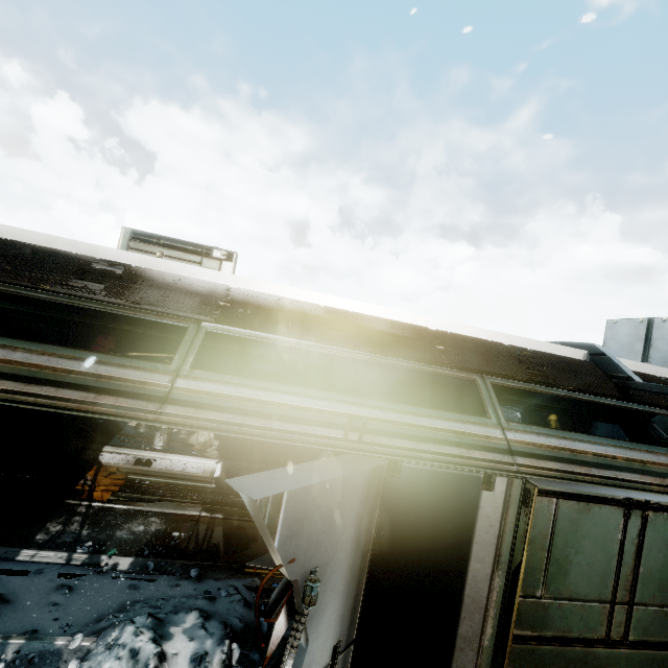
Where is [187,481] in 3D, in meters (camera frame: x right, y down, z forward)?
(-3.71, 3.74, 8.45)

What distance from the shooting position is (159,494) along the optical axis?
25.1 ft

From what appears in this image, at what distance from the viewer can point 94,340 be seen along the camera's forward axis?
11836 millimetres

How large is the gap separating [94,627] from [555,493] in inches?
214

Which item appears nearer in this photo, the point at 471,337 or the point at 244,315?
the point at 244,315

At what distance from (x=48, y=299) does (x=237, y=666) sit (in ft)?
14.6

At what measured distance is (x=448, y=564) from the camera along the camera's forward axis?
324 cm

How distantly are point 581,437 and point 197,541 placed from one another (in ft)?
21.5

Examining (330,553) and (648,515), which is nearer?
(330,553)

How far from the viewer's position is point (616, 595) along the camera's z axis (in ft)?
11.1

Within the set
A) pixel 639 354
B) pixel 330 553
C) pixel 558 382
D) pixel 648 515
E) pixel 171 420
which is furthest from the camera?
pixel 639 354

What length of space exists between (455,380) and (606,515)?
9568 mm

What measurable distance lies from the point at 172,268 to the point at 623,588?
23.3 feet

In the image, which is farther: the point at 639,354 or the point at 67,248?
the point at 639,354

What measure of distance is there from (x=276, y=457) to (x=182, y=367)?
24.5 feet

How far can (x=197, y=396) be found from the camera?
10.4 ft

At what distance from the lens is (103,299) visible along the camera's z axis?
4461 millimetres

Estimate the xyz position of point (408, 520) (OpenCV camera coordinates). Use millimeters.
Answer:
(708, 1768, 3170)

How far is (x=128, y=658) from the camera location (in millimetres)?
3330

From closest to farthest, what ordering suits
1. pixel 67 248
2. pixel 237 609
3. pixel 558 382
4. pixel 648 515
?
pixel 648 515 < pixel 237 609 < pixel 67 248 < pixel 558 382

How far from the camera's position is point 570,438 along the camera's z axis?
402 centimetres

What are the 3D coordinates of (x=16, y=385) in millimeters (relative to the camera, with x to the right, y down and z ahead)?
(-2684, 436, 2820)

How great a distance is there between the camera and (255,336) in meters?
3.89
